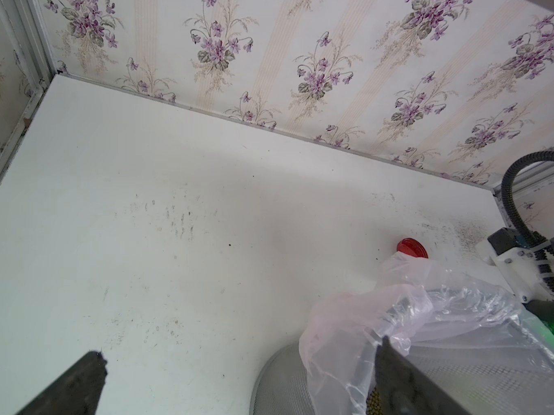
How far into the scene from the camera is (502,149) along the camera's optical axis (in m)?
0.77

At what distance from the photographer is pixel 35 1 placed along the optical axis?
1.281ft

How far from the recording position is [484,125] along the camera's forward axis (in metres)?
0.70

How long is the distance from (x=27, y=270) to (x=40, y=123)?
24.5 cm

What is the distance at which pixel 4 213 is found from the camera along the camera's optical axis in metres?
0.35

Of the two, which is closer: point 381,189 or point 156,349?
point 156,349

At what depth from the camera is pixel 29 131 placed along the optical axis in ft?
1.35

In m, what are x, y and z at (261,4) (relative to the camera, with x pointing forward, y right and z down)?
(0.444, -0.028, -0.306)

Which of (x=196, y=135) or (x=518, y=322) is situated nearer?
(x=518, y=322)

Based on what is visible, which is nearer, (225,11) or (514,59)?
(225,11)

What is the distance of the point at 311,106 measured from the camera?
2.011 feet

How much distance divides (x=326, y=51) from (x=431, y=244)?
454 mm

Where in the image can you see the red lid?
(412, 248)

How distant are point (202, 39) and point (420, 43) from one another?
39.0 cm

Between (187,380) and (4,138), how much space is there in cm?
48.8

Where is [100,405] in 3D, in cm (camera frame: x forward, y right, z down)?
(31.2, -21.9, 22.9)

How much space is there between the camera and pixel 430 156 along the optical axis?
2.535ft

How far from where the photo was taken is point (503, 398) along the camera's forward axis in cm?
27.9
